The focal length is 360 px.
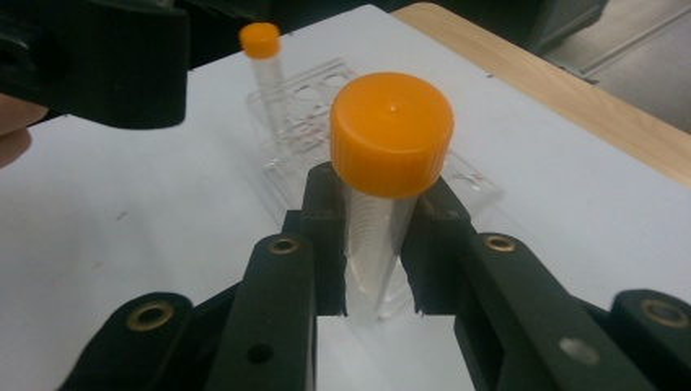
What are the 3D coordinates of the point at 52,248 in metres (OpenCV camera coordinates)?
(-0.208, 0.038, 0.250)

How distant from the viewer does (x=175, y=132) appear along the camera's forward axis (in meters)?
0.32

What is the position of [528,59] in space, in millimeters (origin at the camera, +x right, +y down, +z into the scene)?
(221, -164, 423)

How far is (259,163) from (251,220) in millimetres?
57

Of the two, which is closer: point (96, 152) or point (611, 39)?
point (96, 152)

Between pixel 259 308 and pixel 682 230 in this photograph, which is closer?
pixel 259 308

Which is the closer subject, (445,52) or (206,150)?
(206,150)

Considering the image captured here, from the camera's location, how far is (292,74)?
0.38 metres

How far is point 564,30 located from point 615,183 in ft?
5.13

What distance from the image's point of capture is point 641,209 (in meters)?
0.27

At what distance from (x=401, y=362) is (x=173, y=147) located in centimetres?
25.3

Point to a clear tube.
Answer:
[375,237]

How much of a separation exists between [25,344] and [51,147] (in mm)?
178

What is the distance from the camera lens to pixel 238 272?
239 mm

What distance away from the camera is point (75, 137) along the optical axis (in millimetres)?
318

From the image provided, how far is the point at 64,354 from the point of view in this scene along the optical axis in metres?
0.21

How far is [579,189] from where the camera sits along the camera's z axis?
0.28 metres

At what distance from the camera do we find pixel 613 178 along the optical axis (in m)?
0.28
